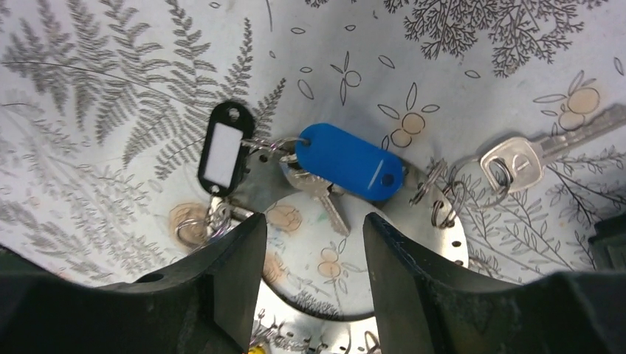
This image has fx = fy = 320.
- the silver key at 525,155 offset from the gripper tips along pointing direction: 0.4 inches
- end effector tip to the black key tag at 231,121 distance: 2.4 inches
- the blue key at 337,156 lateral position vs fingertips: 0.4 inches to the right
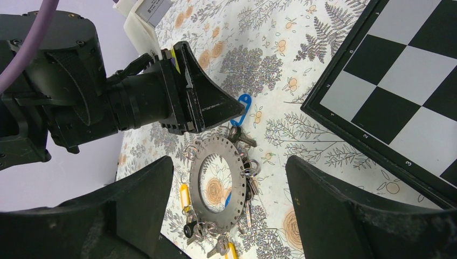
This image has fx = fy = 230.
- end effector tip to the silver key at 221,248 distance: 8.6 inches
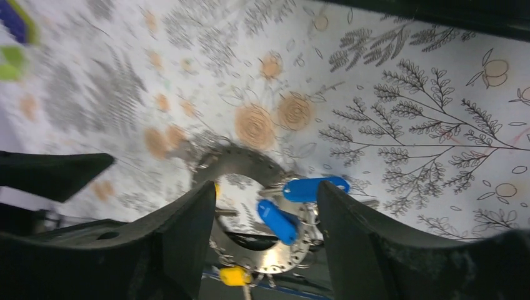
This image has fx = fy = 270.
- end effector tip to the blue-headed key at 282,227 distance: 4.2 inches
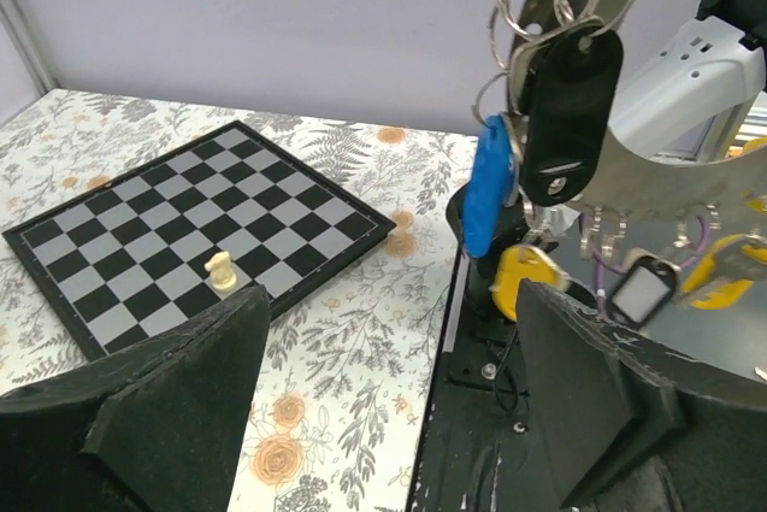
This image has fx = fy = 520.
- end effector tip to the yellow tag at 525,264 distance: 10.0 inches
